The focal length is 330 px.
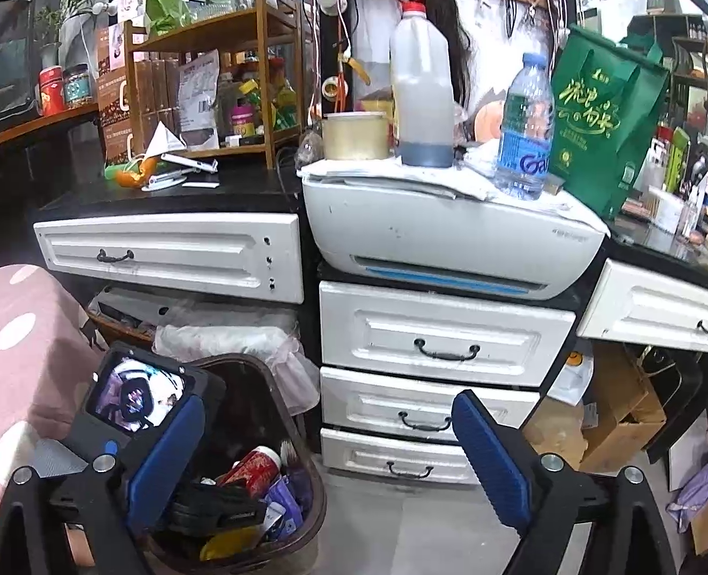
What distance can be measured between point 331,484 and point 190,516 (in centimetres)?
74.9

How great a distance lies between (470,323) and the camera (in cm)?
49.4

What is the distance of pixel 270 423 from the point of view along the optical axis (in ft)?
1.57

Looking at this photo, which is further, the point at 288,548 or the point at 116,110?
the point at 116,110

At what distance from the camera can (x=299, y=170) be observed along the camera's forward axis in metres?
0.45

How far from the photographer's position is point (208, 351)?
58.1 centimetres

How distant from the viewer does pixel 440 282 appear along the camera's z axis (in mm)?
461

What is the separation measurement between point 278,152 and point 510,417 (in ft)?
2.30

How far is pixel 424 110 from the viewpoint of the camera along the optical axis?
14.87 inches

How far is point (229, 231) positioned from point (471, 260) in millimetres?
346

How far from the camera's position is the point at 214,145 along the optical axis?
0.61m

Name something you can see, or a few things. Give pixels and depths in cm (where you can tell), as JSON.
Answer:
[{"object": "white drawers", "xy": [441, 334], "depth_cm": 51.5}, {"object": "water bottle", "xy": [524, 125]}, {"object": "green bag", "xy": [602, 115]}, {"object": "white printer", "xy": [435, 227], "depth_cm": 38.7}, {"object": "big jug", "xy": [422, 82], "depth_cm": 35.7}]

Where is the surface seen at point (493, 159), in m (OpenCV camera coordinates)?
(0.200, -0.184, 0.418)

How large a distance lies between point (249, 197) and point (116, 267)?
14.49 inches

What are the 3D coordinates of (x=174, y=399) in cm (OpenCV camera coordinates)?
(-10.3, 6.4, 16.2)

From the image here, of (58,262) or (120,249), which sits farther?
(58,262)

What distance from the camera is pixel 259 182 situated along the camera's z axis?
49.7 centimetres

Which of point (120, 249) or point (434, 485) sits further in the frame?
point (434, 485)
